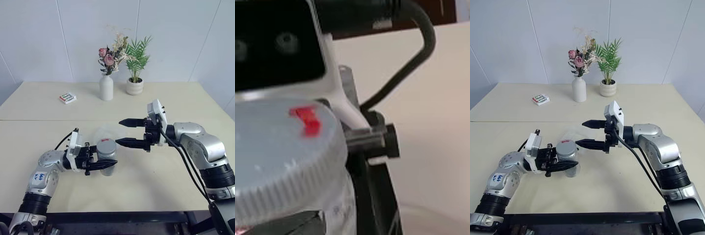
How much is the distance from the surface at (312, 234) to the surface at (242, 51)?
11 cm

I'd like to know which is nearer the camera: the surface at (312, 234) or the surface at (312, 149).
The surface at (312, 234)

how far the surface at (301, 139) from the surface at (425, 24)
10 cm

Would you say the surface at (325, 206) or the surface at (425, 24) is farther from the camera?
The surface at (425, 24)

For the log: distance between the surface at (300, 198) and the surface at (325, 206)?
1 cm

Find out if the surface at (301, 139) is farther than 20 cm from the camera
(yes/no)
No

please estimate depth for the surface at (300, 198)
12 cm

